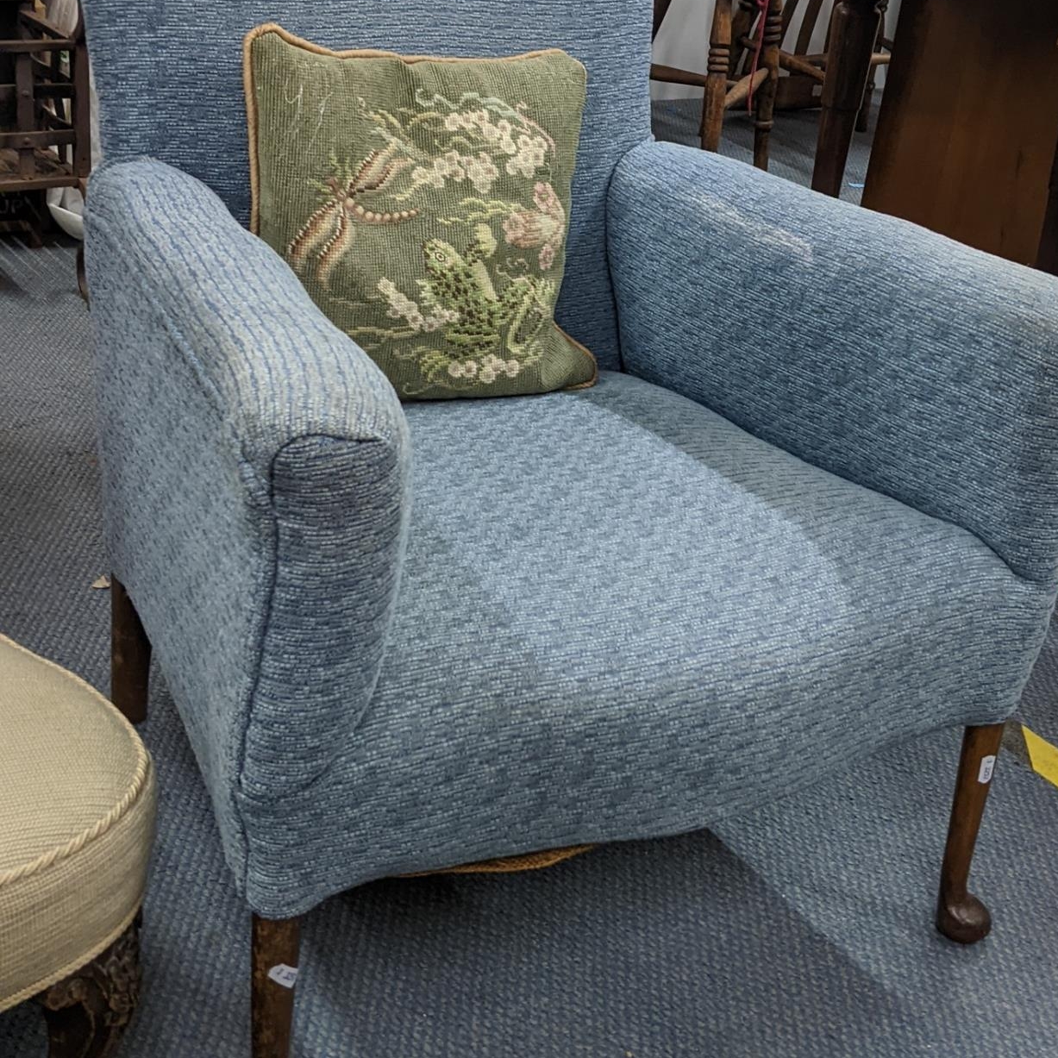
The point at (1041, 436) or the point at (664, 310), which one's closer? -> Between the point at (664, 310) and the point at (1041, 436), the lens is nearest to the point at (1041, 436).
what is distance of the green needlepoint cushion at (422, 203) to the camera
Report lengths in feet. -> Looking through the camera, the green needlepoint cushion at (422, 203) is about 6.2 ft away.
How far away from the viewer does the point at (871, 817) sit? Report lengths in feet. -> From the lens, the point at (871, 817) is about 7.1 ft away.
